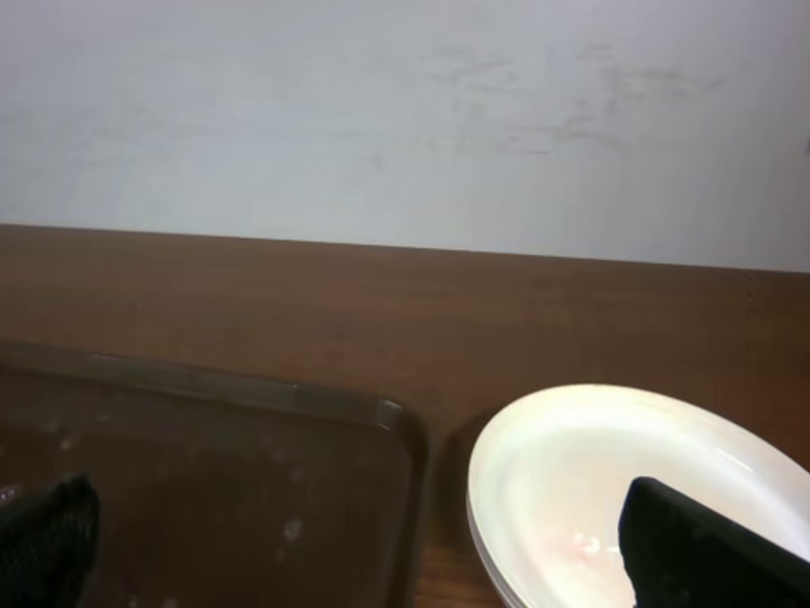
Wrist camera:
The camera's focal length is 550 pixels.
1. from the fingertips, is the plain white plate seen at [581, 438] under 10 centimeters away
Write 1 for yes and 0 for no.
0
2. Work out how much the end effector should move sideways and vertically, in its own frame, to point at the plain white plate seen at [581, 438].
right: 14.0 centimeters; down: 14.8 centimeters
